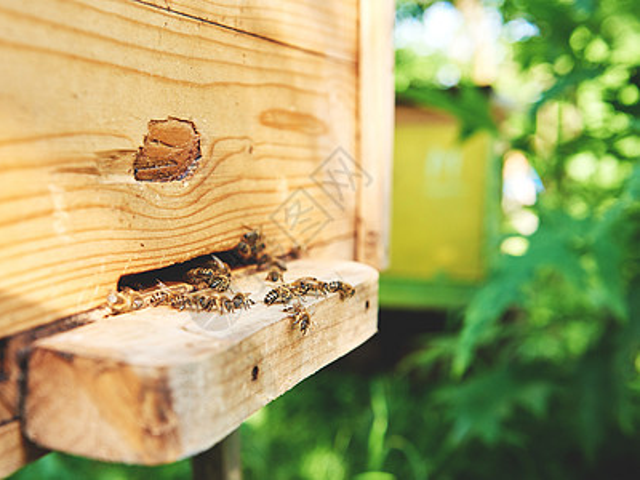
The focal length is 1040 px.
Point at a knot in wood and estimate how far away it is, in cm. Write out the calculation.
Position in the image: (168, 151)
Edges: (138, 180), (194, 124)
Apparent span = √((194 - 138)² + (180 - 124)²) = 79 px
Actual span ≈ 3.4 cm
Depth = focal length · actual span / apparent span = 1040 · 3.4 / 79 = 44.8 cm
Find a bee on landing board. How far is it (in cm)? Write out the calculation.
Position in the image: (210, 276)
Edges: (186, 276), (229, 274)
Apparent span = √((229 - 186)² + (276 - 274)²) = 43 px
Actual span ≈ 1.9 cm
Depth = focal length · actual span / apparent span = 1040 · 1.9 / 43 = 46.0 cm
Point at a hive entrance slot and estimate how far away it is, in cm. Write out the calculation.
Position in the image: (173, 271)
Edges: (117, 287), (236, 256)
Apparent span = √((236 - 117)² + (287 - 256)²) = 123 px
Actual span ≈ 5.4 cm
Depth = focal length · actual span / apparent span = 1040 · 5.4 / 123 = 45.7 cm
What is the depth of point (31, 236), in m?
0.38
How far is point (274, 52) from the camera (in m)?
0.51
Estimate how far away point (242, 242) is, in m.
0.50
